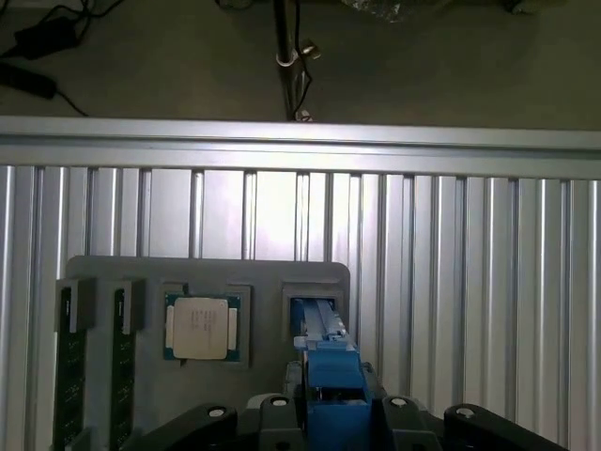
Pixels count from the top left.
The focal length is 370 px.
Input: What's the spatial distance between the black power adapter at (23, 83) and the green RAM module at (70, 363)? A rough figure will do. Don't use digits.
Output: forty-eight inches
